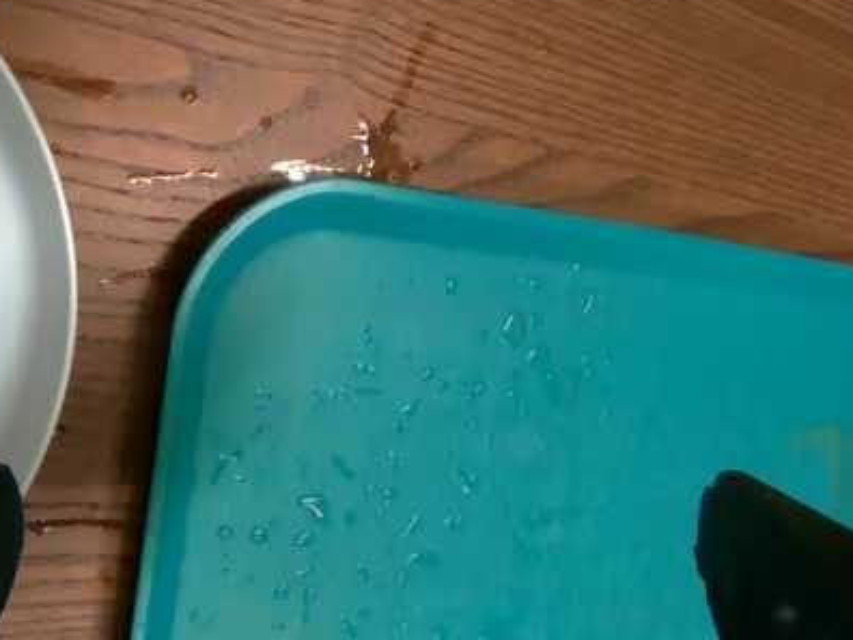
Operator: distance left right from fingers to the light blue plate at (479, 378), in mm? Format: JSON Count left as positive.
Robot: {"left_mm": -42}
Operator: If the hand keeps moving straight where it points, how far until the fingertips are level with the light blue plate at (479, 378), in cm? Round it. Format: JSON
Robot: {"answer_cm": 13}
